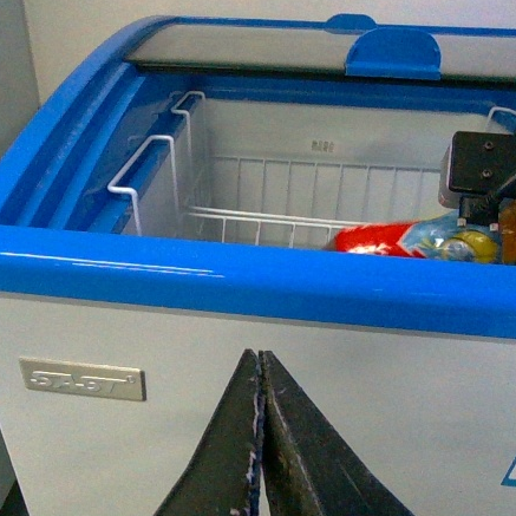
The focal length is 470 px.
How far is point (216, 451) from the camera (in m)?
0.069
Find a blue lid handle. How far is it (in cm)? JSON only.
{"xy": [387, 51], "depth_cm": 39.9}
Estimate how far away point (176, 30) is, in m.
0.572
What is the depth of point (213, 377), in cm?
25.5
